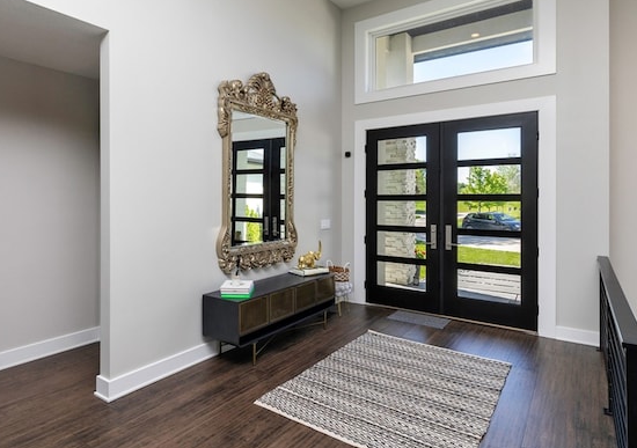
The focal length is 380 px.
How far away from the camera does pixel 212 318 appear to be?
3.25 metres

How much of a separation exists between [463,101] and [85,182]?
4171 millimetres

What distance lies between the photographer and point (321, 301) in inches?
163

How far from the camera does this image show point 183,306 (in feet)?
10.4

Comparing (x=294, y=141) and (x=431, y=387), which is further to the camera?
(x=294, y=141)

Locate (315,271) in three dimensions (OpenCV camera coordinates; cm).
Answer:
(-4, 52, 422)

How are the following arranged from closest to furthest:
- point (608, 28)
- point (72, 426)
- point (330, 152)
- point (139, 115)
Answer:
point (72, 426)
point (139, 115)
point (608, 28)
point (330, 152)

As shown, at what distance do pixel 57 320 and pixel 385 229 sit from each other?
12.2 ft

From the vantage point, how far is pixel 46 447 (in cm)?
209

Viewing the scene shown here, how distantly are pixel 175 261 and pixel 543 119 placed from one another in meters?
3.88

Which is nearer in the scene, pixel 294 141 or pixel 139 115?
pixel 139 115

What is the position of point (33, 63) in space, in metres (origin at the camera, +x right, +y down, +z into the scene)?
(-2.46, -1.39, 3.18)

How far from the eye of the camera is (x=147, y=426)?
7.62 ft

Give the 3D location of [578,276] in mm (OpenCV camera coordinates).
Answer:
(2605, 520, 3954)

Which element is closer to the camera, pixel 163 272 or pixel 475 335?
pixel 163 272

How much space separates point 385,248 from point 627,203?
100 inches

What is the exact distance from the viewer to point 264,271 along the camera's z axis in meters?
4.01

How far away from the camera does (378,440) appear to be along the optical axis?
2.24 m

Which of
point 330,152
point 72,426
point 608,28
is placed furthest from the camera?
point 330,152

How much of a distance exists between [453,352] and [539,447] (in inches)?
53.0

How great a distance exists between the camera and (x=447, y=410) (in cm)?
257

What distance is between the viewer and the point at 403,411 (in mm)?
2548

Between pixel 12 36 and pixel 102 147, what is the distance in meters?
1.03
